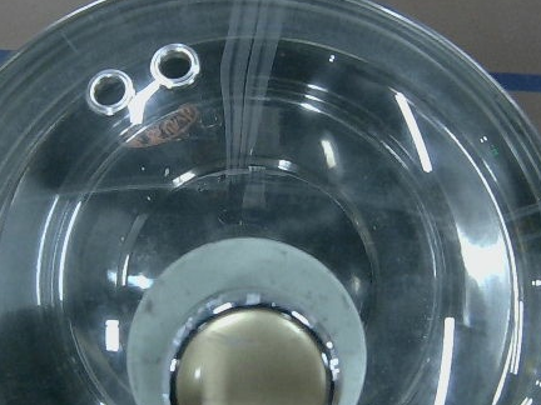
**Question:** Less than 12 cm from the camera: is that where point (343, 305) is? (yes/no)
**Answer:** no

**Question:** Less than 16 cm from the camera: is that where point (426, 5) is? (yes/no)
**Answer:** no

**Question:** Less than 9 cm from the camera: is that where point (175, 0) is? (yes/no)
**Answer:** no

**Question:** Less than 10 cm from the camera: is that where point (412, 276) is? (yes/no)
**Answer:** no

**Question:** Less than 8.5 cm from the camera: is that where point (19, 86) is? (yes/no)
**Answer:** no

